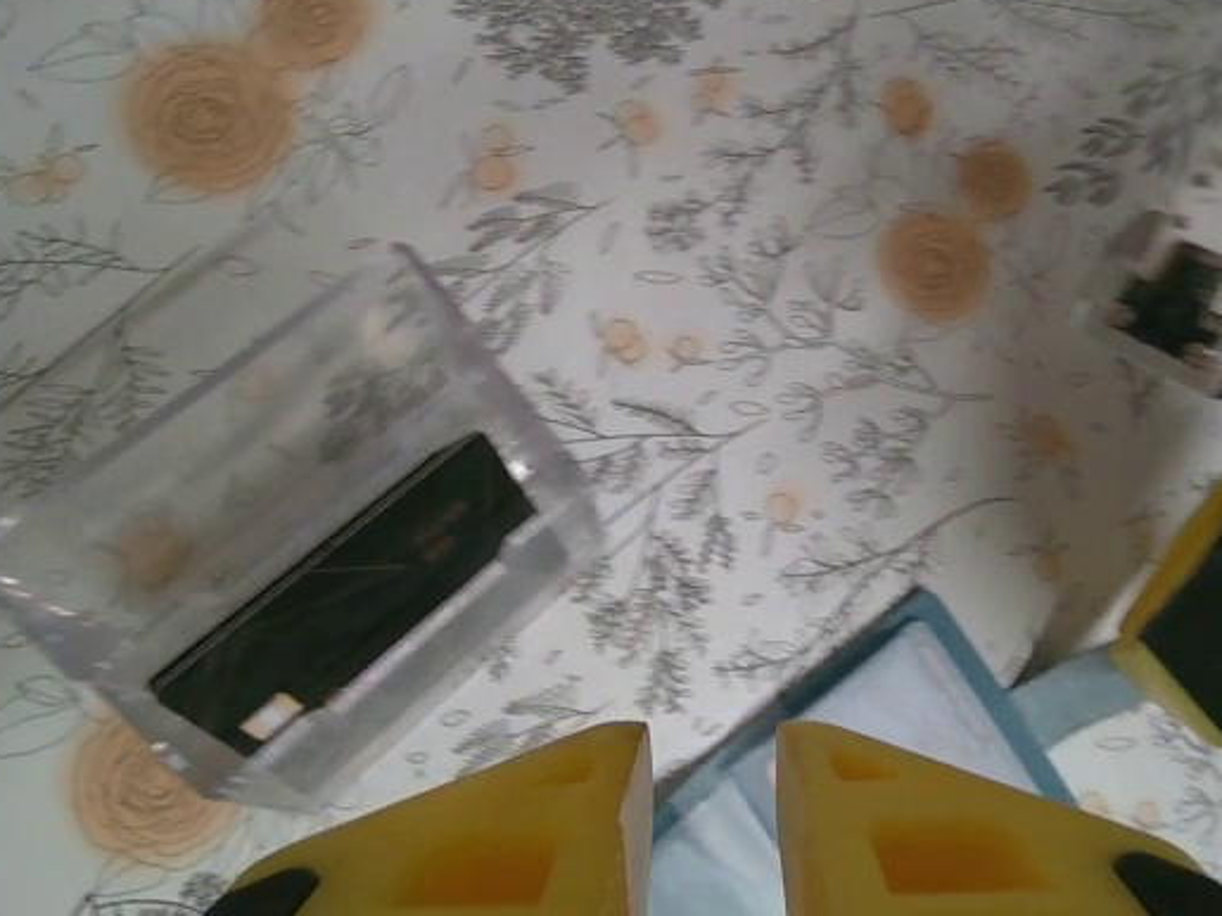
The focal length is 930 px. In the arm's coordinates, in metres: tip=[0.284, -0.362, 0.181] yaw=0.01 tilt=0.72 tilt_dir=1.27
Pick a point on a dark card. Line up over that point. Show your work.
Dark card: at (371, 582)
Spot straight below the gripper: (557, 686)
Error right in the image ~ -0.046 m
Error up in the image ~ 0.024 m
Image right, in the arm's axes = (cos(yaw), sin(yaw)) = (cos(0.01), sin(0.01)) = (1.000, 0.010)
Image up, in the arm's axes = (-sin(yaw), cos(yaw)) = (-0.010, 1.000)
Move = error right * image right + error up * image up = -0.046 * (1.000, 0.010) + 0.024 * (-0.010, 1.000) = (-0.046, 0.024) m
Goal = tip + move = (0.284, -0.362) + (-0.046, 0.024) = (0.238, -0.338) m
Length of the move = sqrt((-0.046)**2 + 0.024**2) = 0.052 m
Already lined up (within 0.02 m)? 0.052 >= 0.02, so no
